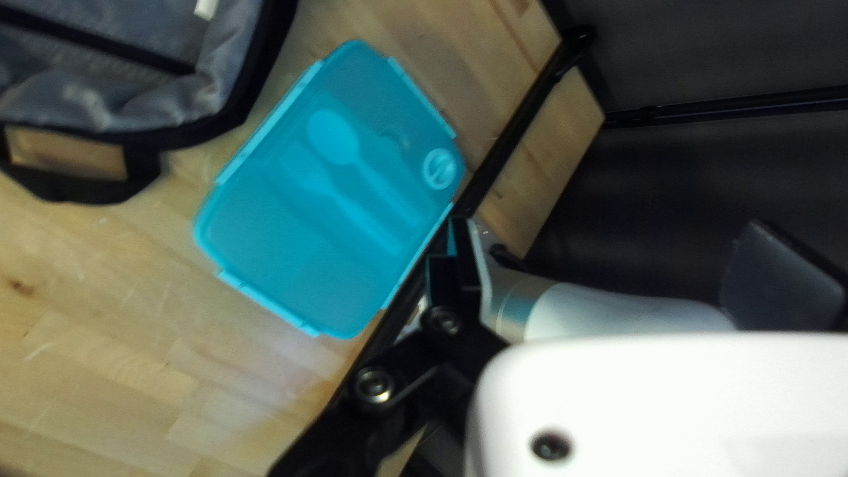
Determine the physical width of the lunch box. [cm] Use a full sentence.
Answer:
The true width of the lunch box is 19.4 cm.
